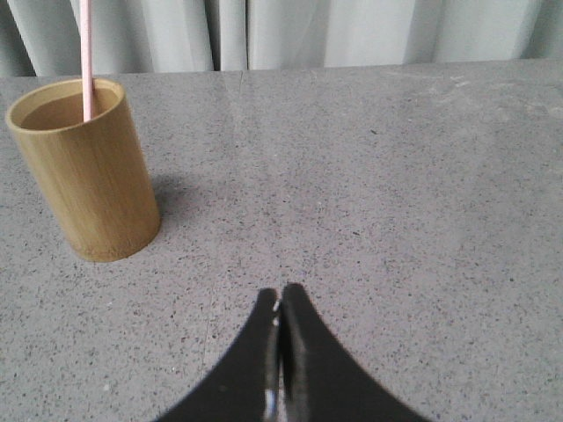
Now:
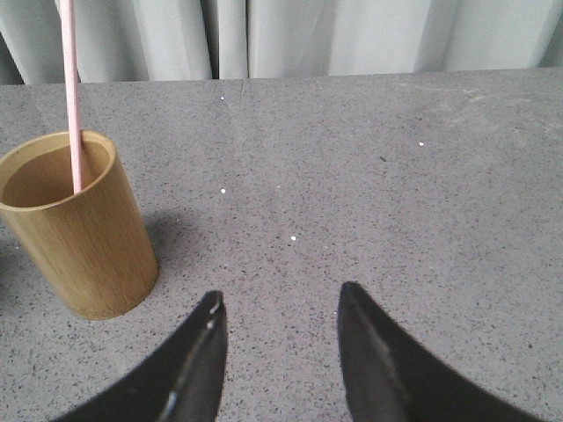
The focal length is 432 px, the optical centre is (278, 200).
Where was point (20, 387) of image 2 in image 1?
[28, 317]
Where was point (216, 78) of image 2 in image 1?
[218, 70]
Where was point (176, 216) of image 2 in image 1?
[178, 179]
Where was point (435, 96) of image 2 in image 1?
[424, 82]
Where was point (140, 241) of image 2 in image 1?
[144, 183]
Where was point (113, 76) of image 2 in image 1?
[120, 69]
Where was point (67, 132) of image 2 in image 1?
[80, 79]
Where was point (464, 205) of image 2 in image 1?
[449, 168]
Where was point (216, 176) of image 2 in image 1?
[216, 147]
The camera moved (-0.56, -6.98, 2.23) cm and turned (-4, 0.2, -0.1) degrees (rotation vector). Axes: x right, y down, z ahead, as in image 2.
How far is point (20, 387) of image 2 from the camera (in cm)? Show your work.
Match in image 1: (28, 317)
Lens distortion: small
Without the rotation = (28, 317) rotated by (4, -0.2, 0.1) degrees = (30, 285)
Shift in y = 285 - 387 = -102 px
Pixels from centre = 285 - 200 = 85 px
Depth = (focal length × move down - pixels from centre × move ahead) / shift = (432 × (-6.98) - 85 × 2.23) / (-102) = (-3015.36 - 189.55) / (-102) = -3204.91 / (-102) = 31.4 cm
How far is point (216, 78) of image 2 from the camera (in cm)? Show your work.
Match in image 1: (218, 70)
Lens distortion: small
Without the rotation = (218, 70) rotated by (4, -0.2, 0.1) degrees = (215, 36)
Shift in y = 36 - 78 = -42 px
Pixels from centre = 36 - 200 = -164 px
Depth = (focal length × move down - pixels from centre × move ahead) / shift = (432 × (-6.98) - (-164) × 2.23) / (-42) = (-3015.36 - (-365.72)) / (-42) = -2649.64 / (-42) = 63.1 cm
